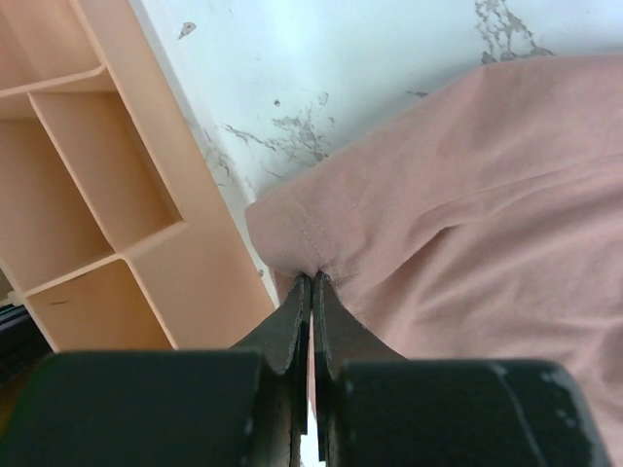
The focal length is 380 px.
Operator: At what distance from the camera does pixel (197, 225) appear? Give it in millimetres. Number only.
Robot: 195
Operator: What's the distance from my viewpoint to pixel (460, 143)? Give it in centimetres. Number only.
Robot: 17.4
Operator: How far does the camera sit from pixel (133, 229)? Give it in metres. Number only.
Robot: 0.192
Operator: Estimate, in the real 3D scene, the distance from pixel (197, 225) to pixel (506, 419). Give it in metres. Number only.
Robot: 0.182
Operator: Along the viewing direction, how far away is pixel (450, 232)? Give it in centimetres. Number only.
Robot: 19.5
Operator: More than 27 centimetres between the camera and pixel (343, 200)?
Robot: No
